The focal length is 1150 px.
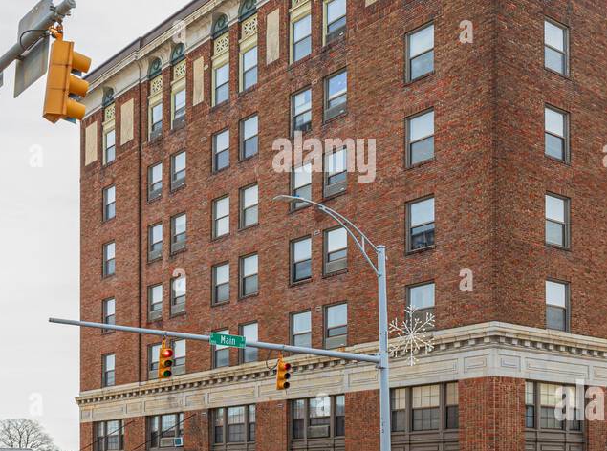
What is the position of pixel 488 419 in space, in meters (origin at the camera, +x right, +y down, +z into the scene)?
(5.65, 5.93, 35.16)

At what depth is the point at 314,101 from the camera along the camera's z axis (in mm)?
44814

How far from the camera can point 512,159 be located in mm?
36725

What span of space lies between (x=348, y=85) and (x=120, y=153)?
19.7 m

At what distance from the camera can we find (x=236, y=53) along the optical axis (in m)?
50.7

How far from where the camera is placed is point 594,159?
1579 inches

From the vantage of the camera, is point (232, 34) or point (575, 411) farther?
point (232, 34)

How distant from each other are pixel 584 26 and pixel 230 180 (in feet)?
55.2

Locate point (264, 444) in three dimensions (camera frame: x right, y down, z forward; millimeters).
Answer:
(-1551, 8684, 45885)

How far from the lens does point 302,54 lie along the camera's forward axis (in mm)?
46154

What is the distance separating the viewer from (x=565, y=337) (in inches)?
1476

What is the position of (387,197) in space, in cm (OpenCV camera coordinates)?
(295, -99, 4038)

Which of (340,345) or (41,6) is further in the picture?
(340,345)

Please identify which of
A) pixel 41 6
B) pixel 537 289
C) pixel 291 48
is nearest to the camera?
pixel 41 6

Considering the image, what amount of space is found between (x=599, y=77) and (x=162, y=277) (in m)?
23.0

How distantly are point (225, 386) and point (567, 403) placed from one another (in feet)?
52.9

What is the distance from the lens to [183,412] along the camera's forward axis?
5170 centimetres

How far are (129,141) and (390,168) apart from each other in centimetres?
2197

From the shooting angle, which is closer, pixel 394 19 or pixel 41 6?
pixel 41 6

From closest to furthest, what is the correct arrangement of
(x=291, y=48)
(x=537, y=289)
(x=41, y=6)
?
(x=41, y=6), (x=537, y=289), (x=291, y=48)

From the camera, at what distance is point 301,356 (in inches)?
1716

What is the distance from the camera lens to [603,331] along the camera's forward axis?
130 ft

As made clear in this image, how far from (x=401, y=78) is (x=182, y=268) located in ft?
54.9
